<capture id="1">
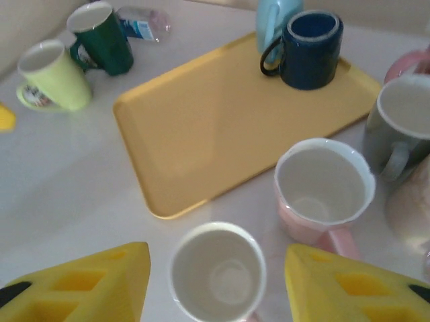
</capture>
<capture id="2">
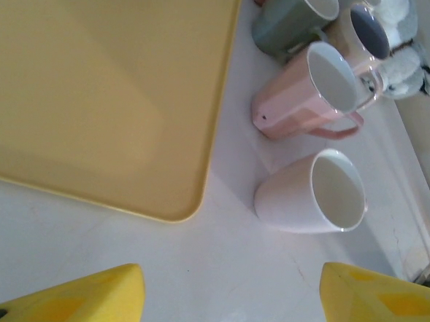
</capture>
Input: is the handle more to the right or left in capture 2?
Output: right
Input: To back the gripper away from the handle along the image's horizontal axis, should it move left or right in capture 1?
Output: left
